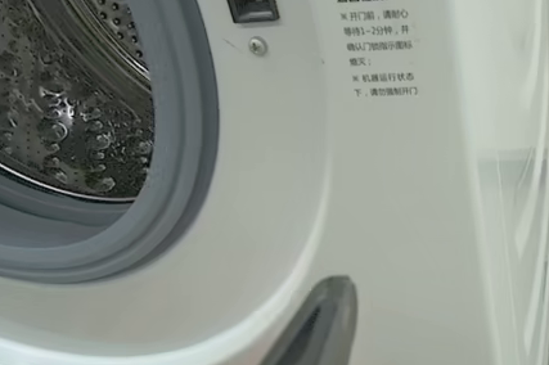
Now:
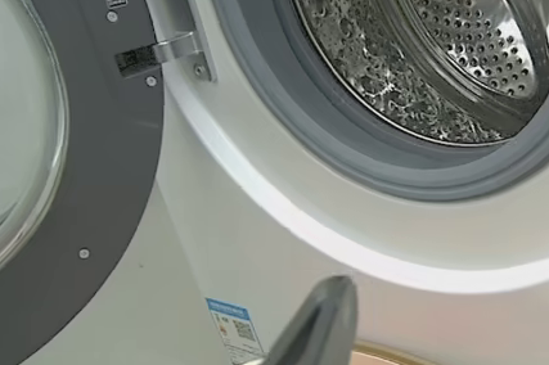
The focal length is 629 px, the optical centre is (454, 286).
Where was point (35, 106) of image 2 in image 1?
out of view
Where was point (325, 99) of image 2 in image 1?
out of view
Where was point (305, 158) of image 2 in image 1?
out of view
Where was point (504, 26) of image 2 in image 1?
hidden
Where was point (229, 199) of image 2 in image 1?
out of view
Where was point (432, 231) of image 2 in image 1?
[94, 316]
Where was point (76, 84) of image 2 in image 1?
out of view
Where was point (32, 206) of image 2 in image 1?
out of view
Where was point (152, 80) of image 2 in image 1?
out of view
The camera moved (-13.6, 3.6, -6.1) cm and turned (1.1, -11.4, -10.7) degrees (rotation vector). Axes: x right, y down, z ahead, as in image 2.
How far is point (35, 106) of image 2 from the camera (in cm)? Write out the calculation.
In image 1: out of view, so can't triangulate
Depth ≈ 42.8 cm
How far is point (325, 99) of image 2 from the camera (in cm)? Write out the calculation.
In image 1: out of view, so can't triangulate
Depth ≈ 55.2 cm
